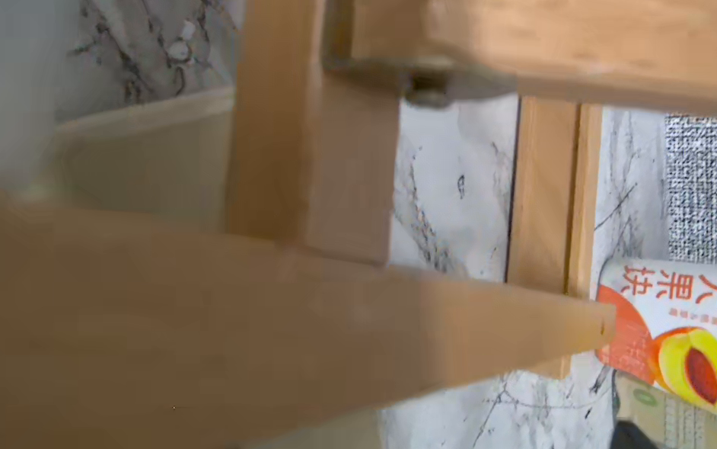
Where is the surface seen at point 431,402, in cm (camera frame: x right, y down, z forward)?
(3.0, 6.4, 20.5)

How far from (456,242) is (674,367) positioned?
0.571 ft

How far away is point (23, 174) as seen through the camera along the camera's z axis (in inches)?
4.33

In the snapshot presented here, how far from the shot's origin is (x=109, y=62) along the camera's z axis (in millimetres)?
117

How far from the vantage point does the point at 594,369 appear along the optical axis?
324 millimetres

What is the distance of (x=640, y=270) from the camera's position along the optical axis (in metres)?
0.305

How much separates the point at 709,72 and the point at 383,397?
5.7 cm

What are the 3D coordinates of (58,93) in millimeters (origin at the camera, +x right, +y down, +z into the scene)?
(-61, -26, 112)

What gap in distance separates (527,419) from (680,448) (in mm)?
146

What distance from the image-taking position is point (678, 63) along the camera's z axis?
0.172ft

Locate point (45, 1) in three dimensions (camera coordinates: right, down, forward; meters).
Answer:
(-0.062, -0.042, 0.108)

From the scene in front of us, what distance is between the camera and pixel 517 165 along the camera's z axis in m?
0.234

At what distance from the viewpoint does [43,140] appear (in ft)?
0.365

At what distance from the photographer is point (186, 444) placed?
0.053 meters

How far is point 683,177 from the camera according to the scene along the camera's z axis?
403mm

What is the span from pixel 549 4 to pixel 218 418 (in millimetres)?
52
